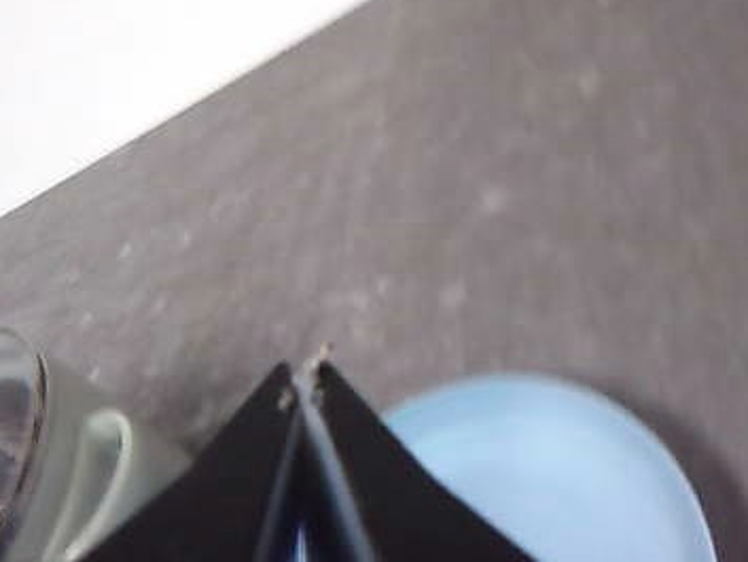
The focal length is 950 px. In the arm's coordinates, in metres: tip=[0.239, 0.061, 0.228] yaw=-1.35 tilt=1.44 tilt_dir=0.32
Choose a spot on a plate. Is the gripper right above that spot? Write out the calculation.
Plate: at (549, 484)
Going straight down, the gripper lands: below the picture
Offset right in the picture ≈ -0.031 m
Offset up in the picture ≈ 0.161 m
Picture right, in the arm's axes = (cos(yaw), sin(yaw)) = (cos(-1.35), sin(-1.35)) = (0.219, -0.976)
Picture up, in the arm's axes = (-sin(yaw), cos(yaw)) = (0.976, 0.219)
Move = offset right × picture right + offset up × picture up = -0.031 × (0.219, -0.976) + 0.161 × (0.976, 0.219) = (0.150, 0.066) m
Target = tip + move = (0.239, 0.061) + (0.150, 0.066) = (0.389, 0.127) m
Distance to move = √(0.150² + 0.066²) = 0.164 m
Lined up (within 0.02 m)? 0.164 ≥ 0.02, so no
